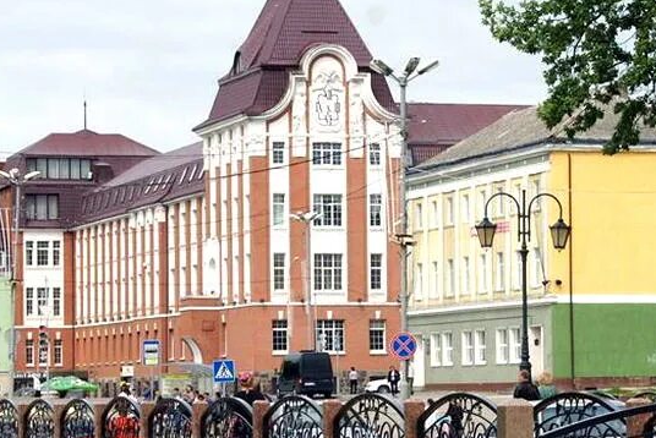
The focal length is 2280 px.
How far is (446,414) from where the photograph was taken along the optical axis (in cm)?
1822

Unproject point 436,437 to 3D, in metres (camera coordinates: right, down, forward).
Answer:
(0.87, 1.76, 18.38)

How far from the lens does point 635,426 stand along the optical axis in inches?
602

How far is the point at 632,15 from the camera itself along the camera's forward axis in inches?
1476

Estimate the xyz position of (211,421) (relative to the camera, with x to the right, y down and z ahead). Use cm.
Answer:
(-123, 213, 2404)

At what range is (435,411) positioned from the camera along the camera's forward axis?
18.5m

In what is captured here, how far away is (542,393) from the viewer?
126ft

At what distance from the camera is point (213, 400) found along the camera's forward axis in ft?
78.5

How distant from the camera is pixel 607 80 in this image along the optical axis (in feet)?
125

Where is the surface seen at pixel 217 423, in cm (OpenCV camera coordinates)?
(-116, 215, 2391)

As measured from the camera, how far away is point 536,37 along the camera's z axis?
38.3 m

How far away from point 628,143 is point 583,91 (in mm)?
1897

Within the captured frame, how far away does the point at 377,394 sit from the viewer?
777 inches
